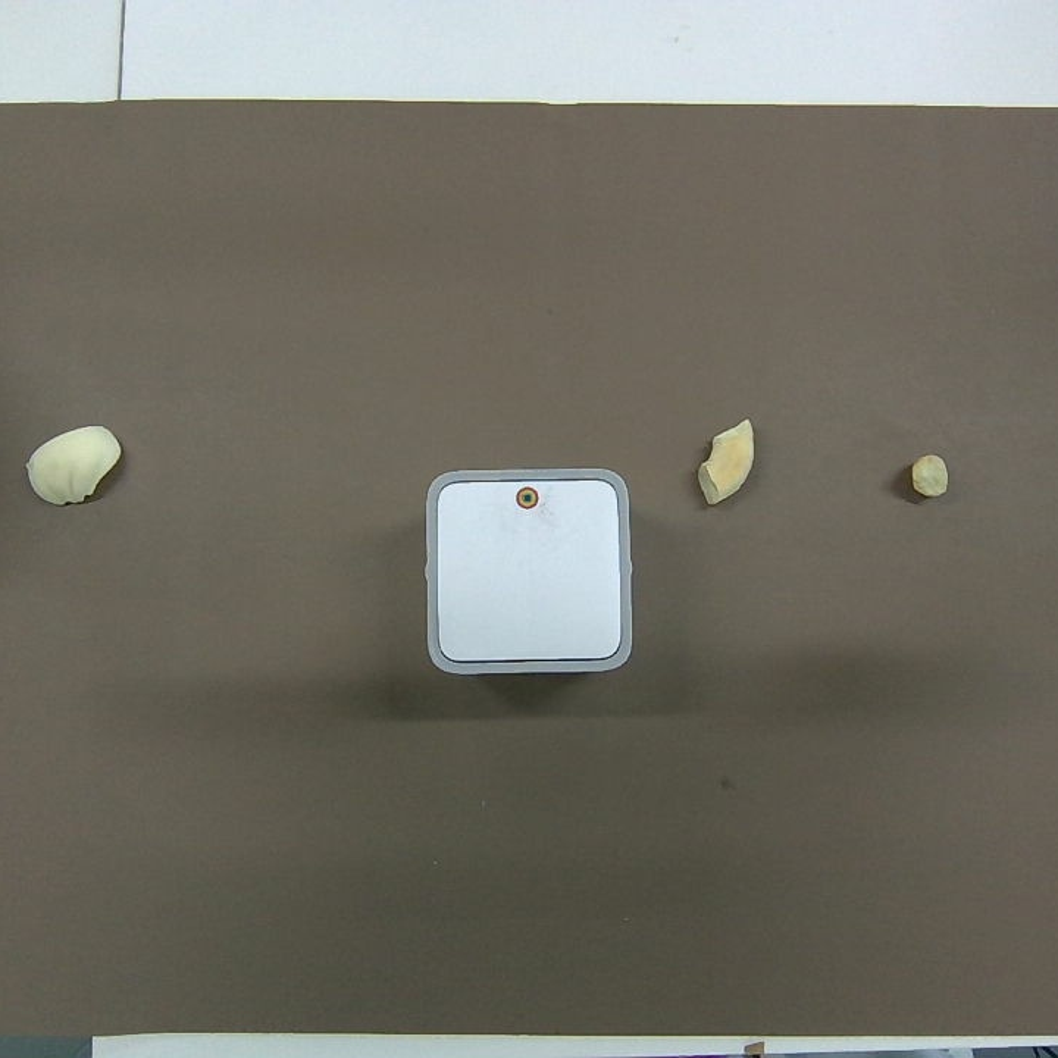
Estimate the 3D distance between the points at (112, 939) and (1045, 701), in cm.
79.1
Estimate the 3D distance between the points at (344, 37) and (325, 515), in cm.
43.8
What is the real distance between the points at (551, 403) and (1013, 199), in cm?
44.5
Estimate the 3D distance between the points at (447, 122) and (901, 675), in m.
0.619
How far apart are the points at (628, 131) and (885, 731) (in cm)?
56.4
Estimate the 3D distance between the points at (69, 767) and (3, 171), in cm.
52.4
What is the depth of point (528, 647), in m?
0.731
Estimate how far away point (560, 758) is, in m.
0.836
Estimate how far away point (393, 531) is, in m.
0.856
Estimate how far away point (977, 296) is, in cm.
87.8
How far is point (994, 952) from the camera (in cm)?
81.5
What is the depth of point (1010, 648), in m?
0.845
